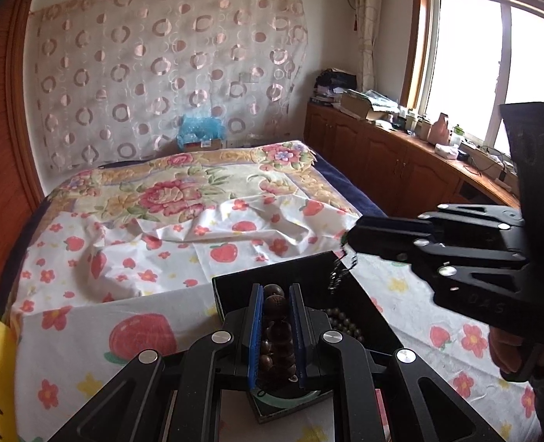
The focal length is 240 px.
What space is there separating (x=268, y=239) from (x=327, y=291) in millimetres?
484

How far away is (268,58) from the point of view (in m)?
1.623

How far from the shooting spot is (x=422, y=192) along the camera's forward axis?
1.201 meters

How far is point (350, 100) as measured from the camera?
5.174 feet

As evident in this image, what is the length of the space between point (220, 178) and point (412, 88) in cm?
163.5

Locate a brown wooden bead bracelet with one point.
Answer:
[275,332]

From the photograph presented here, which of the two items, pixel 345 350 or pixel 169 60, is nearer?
pixel 345 350

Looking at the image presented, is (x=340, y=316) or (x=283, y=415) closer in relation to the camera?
(x=283, y=415)

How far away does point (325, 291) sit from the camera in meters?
0.248

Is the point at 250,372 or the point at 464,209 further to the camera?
the point at 464,209

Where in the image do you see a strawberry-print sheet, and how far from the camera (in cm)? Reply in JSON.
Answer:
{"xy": [140, 270], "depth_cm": 54.7}

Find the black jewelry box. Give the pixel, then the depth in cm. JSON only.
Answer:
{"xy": [369, 316], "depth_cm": 19.4}

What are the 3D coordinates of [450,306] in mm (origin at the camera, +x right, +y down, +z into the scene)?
(79, 37, 79)

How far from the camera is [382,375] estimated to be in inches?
2.37

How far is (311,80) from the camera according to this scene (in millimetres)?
1894

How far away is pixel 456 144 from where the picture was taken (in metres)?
1.162

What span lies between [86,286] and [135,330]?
443mm

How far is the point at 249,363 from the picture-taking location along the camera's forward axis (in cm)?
6.9

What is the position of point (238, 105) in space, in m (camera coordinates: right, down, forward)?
(-0.281, -0.954, 1.806)
